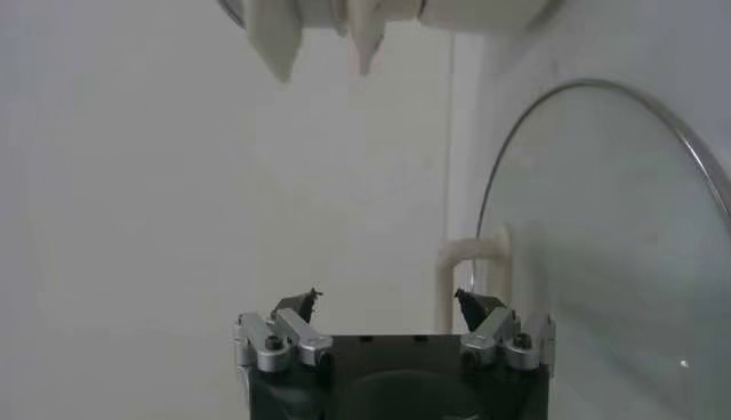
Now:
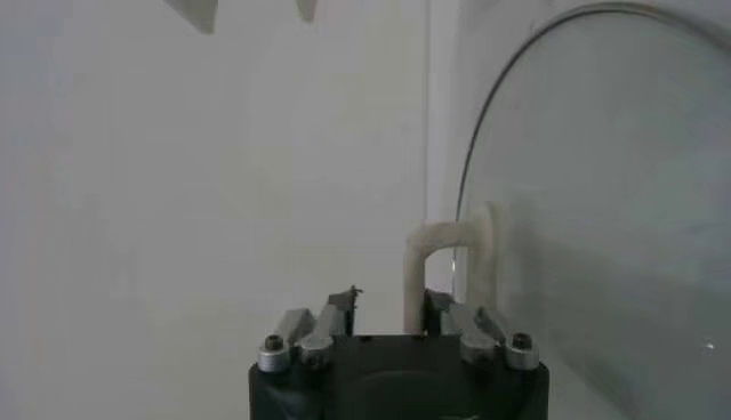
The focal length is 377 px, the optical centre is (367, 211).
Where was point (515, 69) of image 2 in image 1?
[529, 118]
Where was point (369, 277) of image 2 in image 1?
[390, 296]
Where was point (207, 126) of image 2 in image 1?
[252, 151]
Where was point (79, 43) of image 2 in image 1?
[149, 77]
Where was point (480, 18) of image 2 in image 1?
[500, 74]
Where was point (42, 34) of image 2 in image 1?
[120, 69]
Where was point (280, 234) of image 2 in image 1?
[311, 251]
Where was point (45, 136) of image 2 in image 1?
[112, 155]
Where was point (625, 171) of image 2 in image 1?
[610, 202]
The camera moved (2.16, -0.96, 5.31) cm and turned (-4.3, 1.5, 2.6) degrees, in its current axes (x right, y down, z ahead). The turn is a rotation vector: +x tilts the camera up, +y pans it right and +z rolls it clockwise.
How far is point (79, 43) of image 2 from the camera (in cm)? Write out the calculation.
Match in image 1: (149, 77)
Lens distortion: small
With the camera's turn undone = (149, 77) rotated by (4.3, -1.5, -2.6) degrees = (122, 53)
Disparity in x = 122 − 79 = 43 px
Pixels from centre = 122 − 367 = -245 px
Depth = (focal length × move right − pixels from centre × move ahead) / disparity = (377 × 2.16 − (-245) × 5.31) / 43 = (814.32 − (-1300.95)) / 43 = 2115.27 / 43 = 49.2 cm
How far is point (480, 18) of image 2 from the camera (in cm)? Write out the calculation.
Match in image 1: (500, 74)
Lens distortion: small
With the camera's turn undone = (500, 74) rotated by (4.3, -1.5, -2.6) degrees = (486, 37)
Disparity in y = 37 − 18 = 19 px
Pixels from centre = 37 − 211 = -174 px
Depth = (focal length × move down − pixels from centre × move ahead) / disparity = (377 × (-0.96) − (-174) × 5.31) / 19 = (-361.92 − (-923.94)) / 19 = 562.02 / 19 = 29.6 cm
